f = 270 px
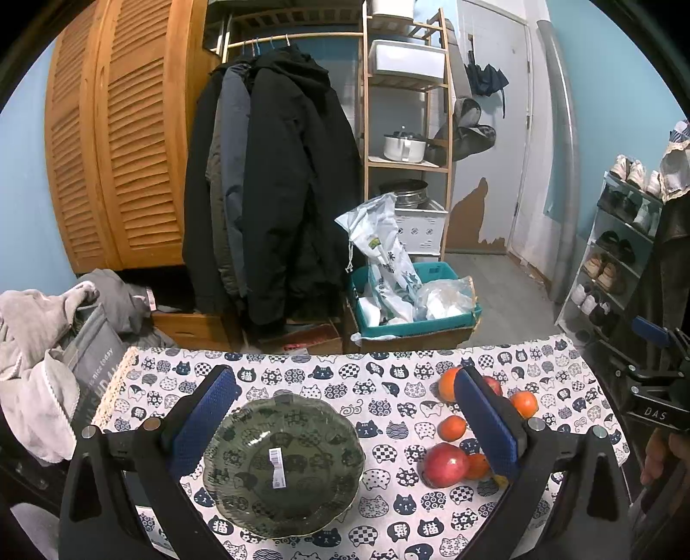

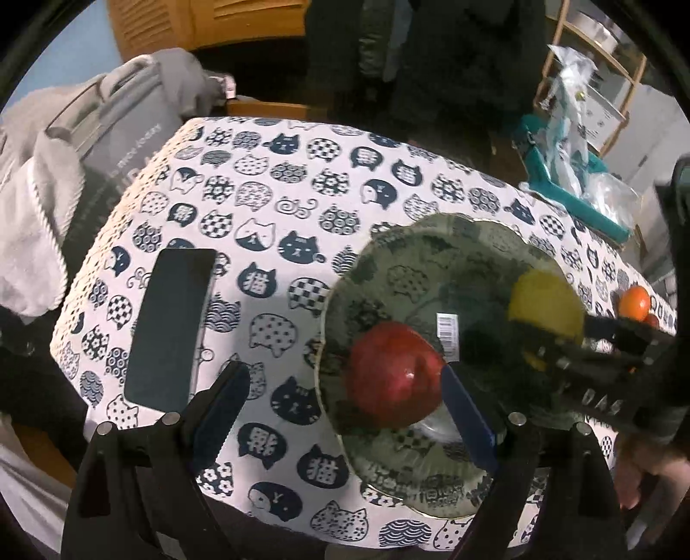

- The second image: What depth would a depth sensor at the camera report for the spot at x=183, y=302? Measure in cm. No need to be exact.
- 21 cm.
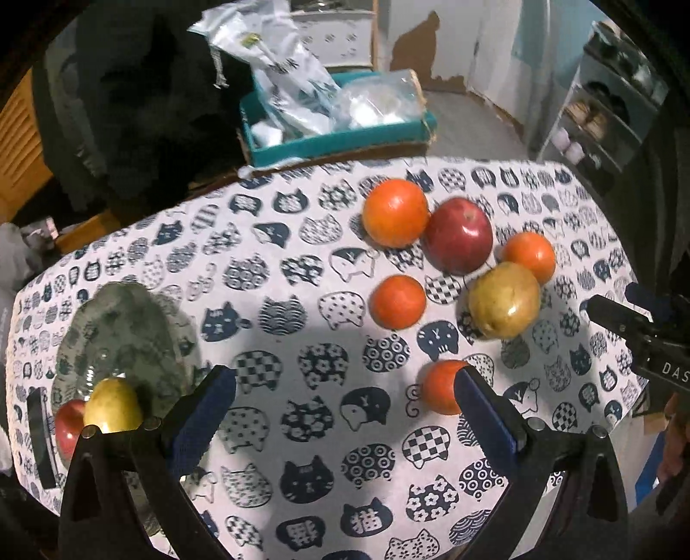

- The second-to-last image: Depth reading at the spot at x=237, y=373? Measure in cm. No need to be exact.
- 10 cm.
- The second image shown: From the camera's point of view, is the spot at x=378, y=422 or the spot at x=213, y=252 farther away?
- The spot at x=213, y=252.
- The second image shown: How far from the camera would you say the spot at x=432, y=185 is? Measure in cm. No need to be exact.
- 28 cm.
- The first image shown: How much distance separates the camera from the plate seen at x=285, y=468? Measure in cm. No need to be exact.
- 35 cm.
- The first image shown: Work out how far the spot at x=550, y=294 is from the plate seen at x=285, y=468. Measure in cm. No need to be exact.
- 176 cm.
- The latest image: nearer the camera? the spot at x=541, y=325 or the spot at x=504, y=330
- The spot at x=504, y=330.
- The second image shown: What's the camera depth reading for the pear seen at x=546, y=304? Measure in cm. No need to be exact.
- 13 cm.
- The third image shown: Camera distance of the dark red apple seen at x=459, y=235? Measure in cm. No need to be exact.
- 22 cm.
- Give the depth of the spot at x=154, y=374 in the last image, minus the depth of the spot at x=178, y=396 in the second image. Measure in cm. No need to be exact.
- 3 cm.
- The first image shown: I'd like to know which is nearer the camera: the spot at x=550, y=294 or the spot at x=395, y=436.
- The spot at x=395, y=436.
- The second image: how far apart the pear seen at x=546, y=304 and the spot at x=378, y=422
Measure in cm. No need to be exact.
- 13 cm.
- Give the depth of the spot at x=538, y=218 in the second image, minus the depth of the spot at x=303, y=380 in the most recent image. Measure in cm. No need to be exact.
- 7 cm.
